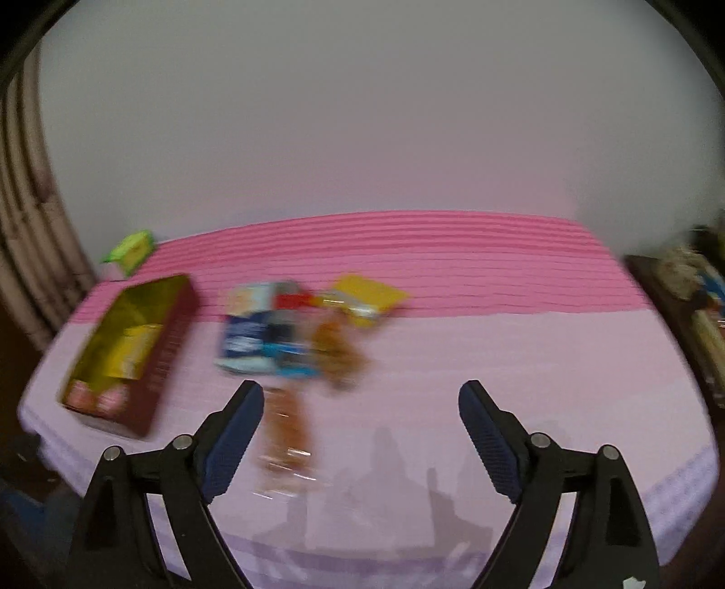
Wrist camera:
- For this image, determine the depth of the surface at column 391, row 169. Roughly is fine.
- 47 centimetres
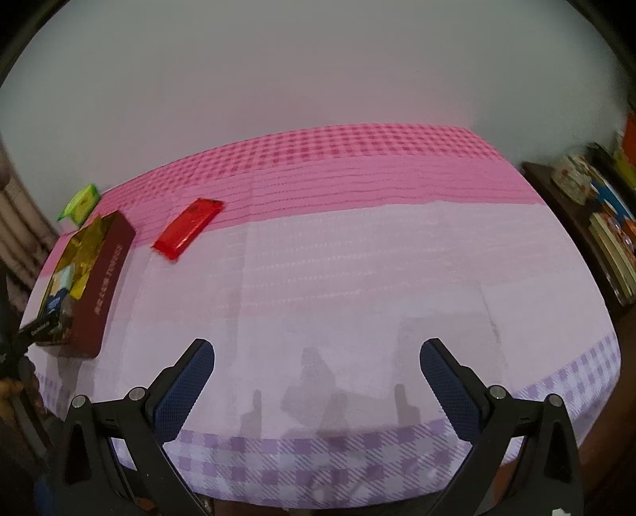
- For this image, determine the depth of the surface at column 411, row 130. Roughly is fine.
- 43 centimetres
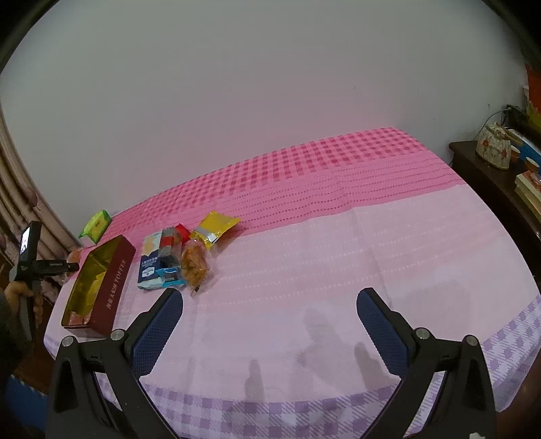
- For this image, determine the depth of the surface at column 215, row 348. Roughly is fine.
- 21 centimetres
